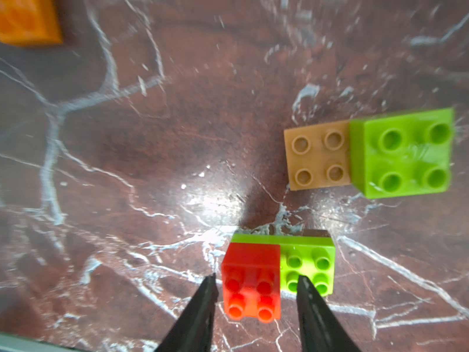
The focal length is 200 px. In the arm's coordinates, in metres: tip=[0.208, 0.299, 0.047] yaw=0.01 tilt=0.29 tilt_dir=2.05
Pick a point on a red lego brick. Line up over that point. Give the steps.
Red lego brick: pixel (250, 280)
Going straight down, the gripper lands at: (258, 275)
Offset right in the image ≈ -0.004 m
Offset up in the image ≈ -0.004 m
Image right, in the arm's axes = (cos(yaw), sin(yaw)) = (cos(0.01), sin(0.01)) = (1.000, 0.010)
Image up, in the arm's axes = (-sin(yaw), cos(yaw)) = (-0.010, 1.000)
Move = offset right · image right + offset up · image up = -0.004 · (1.000, 0.010) + (-0.004) · (-0.010, 1.000) = (-0.004, -0.004) m
Target = tip + move = (0.208, 0.299) + (-0.004, -0.004) = (0.204, 0.295) m
Distance to move = √((-0.004)² + (-0.004)²) = 0.006 m
Lined up before moving (within 0.02 m)? 0.006 < 0.02, so yes
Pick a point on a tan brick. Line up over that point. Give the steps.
Tan brick: pixel (317, 155)
Going straight down, the gripper lands at: (258, 275)
Offset right in the image ≈ 0.029 m
Offset up in the image ≈ 0.057 m
Image right, in the arm's axes = (cos(yaw), sin(yaw)) = (cos(0.01), sin(0.01)) = (1.000, 0.010)
Image up, in the arm's axes = (-sin(yaw), cos(yaw)) = (-0.010, 1.000)
Move = offset right · image right + offset up · image up = 0.029 · (1.000, 0.010) + 0.057 · (-0.010, 1.000) = (0.028, 0.057) m
Target = tip + move = (0.208, 0.299) + (0.028, 0.057) = (0.236, 0.356) m
Distance to move = √(0.028² + 0.057²) = 0.064 m
Lined up before moving (within 0.02 m)? 0.064 ≥ 0.02, so no
